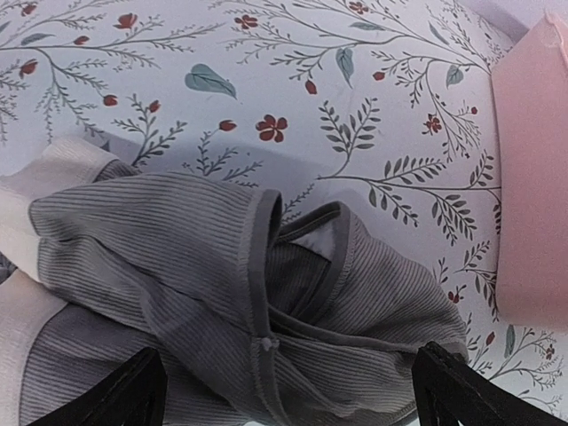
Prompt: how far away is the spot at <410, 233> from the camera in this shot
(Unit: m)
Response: 0.157 m

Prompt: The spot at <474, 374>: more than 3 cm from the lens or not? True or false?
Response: True

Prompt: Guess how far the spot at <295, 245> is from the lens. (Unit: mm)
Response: 140 mm

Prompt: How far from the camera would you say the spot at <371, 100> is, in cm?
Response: 17.0 cm

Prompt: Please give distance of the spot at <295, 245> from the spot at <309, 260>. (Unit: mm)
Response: 10 mm

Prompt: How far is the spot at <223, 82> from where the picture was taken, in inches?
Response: 6.1 in

